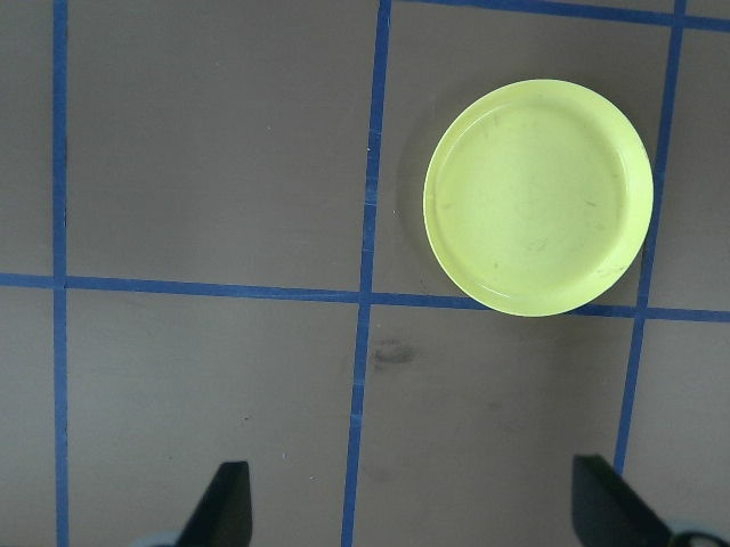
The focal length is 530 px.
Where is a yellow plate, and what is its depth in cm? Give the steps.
Pixel: (538, 193)
Opposite edges: (537, 80), (537, 315)
Span in pixels = 315 - 80 = 235 px
Actual span ≈ 18.5 cm
Distance from the camera = focal length * actual span / span in pixels = 530 * 18.5 / 235 = 41.7 cm
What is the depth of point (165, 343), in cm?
43.1
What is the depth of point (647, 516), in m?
0.112
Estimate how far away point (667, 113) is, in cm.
42.8
